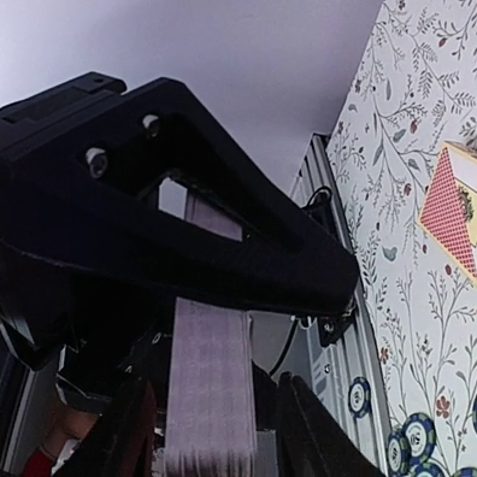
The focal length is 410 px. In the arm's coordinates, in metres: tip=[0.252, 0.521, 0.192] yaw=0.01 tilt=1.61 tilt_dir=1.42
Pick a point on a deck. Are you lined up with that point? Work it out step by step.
Deck: pixel (210, 381)
Spot straight below the gripper: (212, 395)
Gap right in the image: about 0.022 m
Gap up in the image: about -0.019 m, ignoring height (the point only appears above the landing spot because of the viewpoint)
Image right, in the arm's axes = (cos(yaw), sin(yaw)) = (cos(0.01), sin(0.01)) = (1.000, 0.010)
Image up, in the arm's axes = (-sin(yaw), cos(yaw)) = (-0.010, 1.000)
Move = gap right * image right + gap up * image up = 0.022 * (1.000, 0.010) + (-0.019) * (-0.010, 1.000) = (0.022, -0.019) m
Goal = tip + move = (0.252, 0.521) + (0.022, -0.019) = (0.274, 0.502) m
Distance to move = sqrt(0.022^2 + (-0.019)^2) = 0.029 m
Lined up (within 0.02 m)? 0.029 >= 0.02, so no
